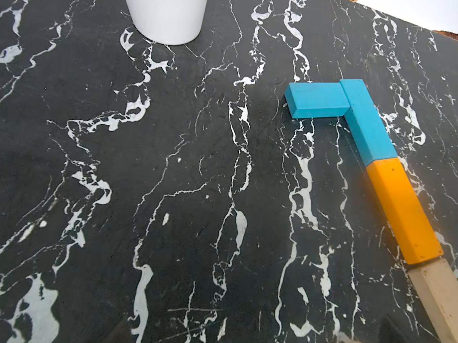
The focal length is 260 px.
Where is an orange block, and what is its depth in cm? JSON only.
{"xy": [413, 232], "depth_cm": 20.9}
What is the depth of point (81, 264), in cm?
15.9
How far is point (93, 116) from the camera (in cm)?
20.0
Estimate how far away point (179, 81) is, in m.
0.233
